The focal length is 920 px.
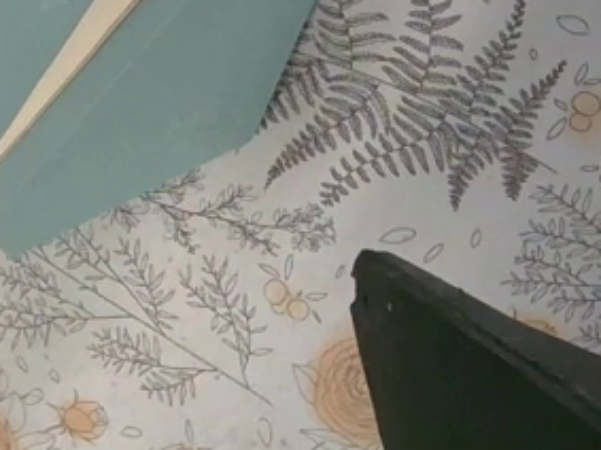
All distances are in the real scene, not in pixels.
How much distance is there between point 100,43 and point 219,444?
0.544 ft

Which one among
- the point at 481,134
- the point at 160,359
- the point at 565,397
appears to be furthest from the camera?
the point at 160,359

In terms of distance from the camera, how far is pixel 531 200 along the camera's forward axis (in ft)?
1.11

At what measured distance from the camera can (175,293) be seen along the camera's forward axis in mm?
365

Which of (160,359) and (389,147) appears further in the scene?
(160,359)

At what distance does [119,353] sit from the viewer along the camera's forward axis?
0.37 meters

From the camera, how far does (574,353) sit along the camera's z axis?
0.11m

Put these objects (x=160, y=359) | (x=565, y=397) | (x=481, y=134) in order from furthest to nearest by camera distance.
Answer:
(x=160, y=359)
(x=481, y=134)
(x=565, y=397)

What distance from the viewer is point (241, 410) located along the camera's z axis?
36.5cm

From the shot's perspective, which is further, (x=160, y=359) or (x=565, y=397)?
(x=160, y=359)

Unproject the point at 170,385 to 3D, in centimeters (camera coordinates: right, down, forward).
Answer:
(-5.2, 6.4, 37.0)

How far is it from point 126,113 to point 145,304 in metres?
0.08

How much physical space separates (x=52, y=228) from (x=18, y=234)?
1.6cm

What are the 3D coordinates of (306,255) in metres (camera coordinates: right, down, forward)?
(0.001, 0.011, 0.354)

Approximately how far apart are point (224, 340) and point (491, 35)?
0.487 feet

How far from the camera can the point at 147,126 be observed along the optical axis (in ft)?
1.17

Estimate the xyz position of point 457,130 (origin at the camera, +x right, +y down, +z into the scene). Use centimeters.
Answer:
(5.3, -3.4, 34.0)

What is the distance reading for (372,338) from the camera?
0.485ft

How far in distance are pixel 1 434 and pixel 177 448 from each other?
80 mm

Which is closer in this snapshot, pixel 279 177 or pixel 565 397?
pixel 565 397

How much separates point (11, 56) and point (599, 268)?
23.4 cm

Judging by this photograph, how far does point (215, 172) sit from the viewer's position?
1.173 feet

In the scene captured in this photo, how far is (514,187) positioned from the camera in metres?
0.34
